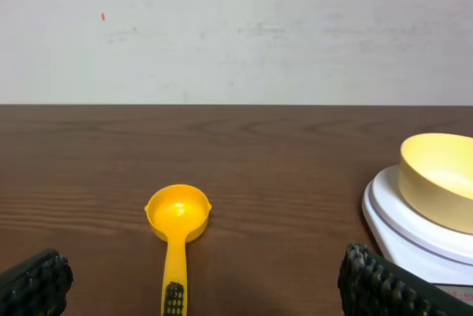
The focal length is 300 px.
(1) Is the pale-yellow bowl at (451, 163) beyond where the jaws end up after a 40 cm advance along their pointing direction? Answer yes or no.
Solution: no
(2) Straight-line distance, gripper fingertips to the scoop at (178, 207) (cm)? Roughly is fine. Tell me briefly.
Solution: 24 cm.
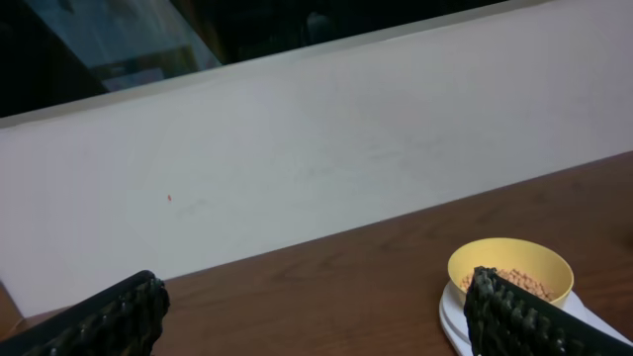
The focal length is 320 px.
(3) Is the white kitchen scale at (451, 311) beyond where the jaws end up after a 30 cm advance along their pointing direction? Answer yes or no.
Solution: no
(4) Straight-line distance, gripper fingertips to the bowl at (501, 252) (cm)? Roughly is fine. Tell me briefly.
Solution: 38 cm.
